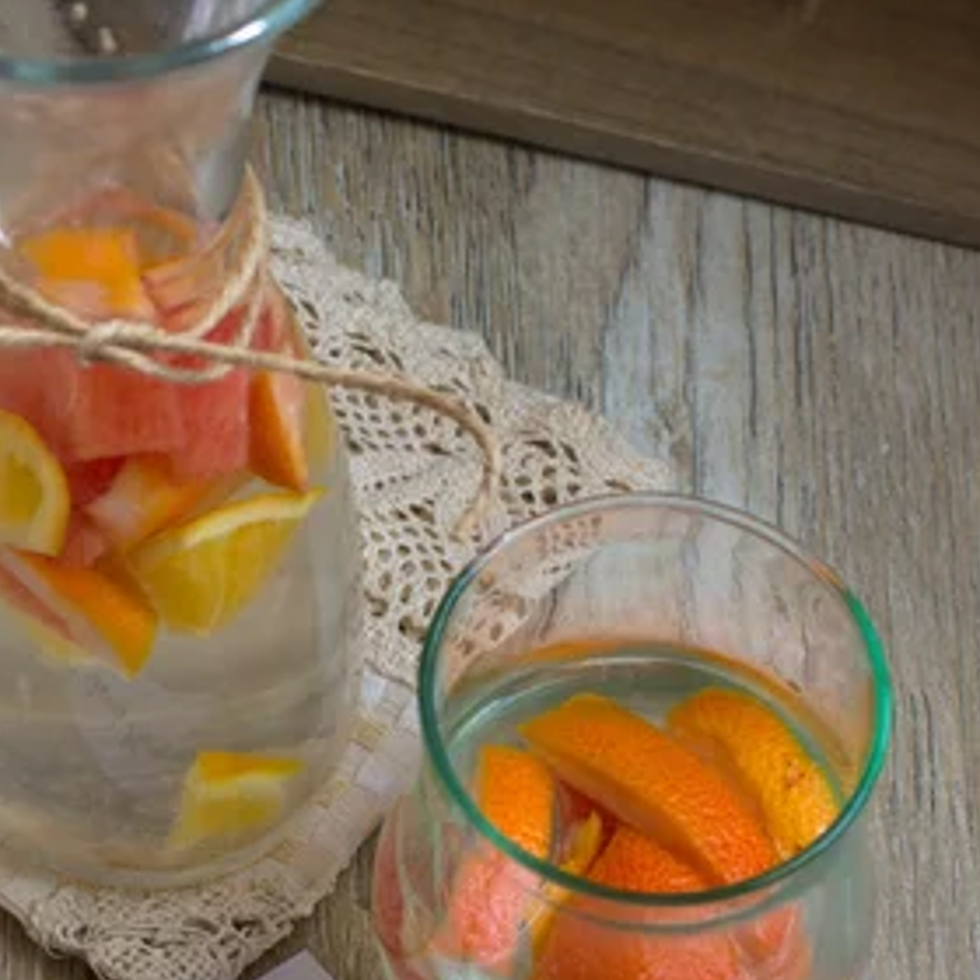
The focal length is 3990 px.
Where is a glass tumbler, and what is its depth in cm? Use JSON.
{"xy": [635, 817], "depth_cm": 74.7}
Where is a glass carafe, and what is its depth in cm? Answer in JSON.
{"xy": [110, 201], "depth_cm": 69.4}
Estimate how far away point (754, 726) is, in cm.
76.6
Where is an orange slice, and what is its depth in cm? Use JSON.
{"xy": [652, 785], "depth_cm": 74.5}
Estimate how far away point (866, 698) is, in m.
0.73
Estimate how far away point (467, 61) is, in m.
0.95
